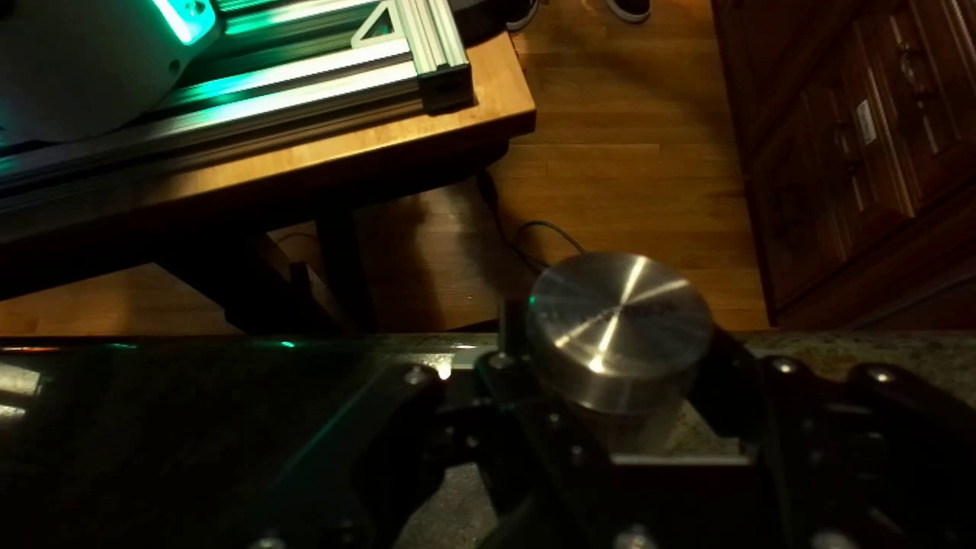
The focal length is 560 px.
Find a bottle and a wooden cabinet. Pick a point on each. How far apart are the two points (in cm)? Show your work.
Bottle: pixel (610, 398), depth ≈ 13.0 cm
Wooden cabinet: pixel (838, 168), depth ≈ 97.5 cm
Offset in the image plane ≈ 61.5 cm
Depth offset = 97.5 - 13.0 = 84.5 cm
Distance = √(offset in the image plane² + depth offset²) = √(61.5² + 84.5²) = 104.5 cm
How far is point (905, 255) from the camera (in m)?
0.815
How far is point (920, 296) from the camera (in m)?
0.790
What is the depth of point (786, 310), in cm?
117.2
